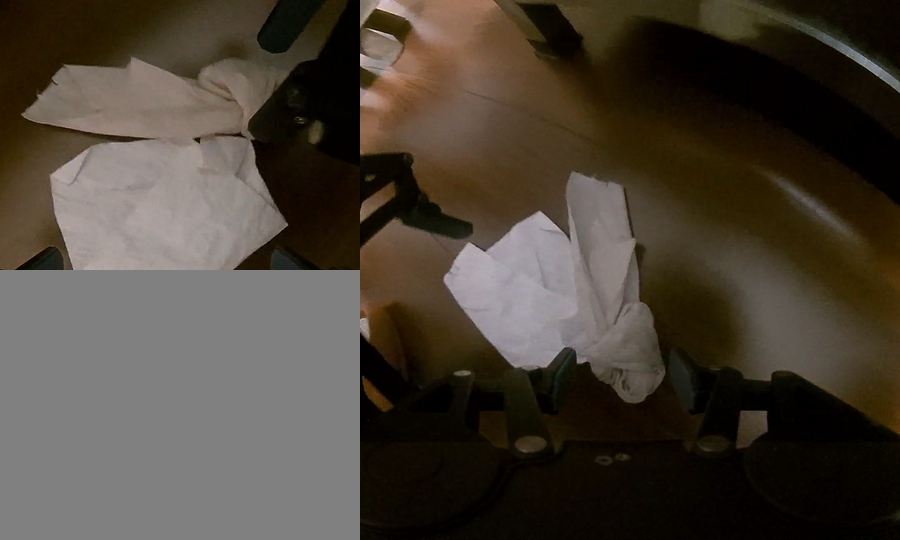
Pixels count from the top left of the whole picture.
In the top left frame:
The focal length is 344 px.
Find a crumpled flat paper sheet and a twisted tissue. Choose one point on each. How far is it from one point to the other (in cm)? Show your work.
Crumpled flat paper sheet: at (162, 230), depth ~ 17.8 cm
Twisted tissue: at (171, 97), depth ~ 18.2 cm
Offset in the image plane ~ 7.1 cm
Depth offset = 18.2 - 17.8 = 0.4 cm
Total distance = sqrt(offset in the image plane**2 + depth offset**2) = sqrt(7.1**2 + 0.4**2) = 7.1 cm
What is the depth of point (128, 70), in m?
0.182
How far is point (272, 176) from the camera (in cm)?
19.4
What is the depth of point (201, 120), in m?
0.182
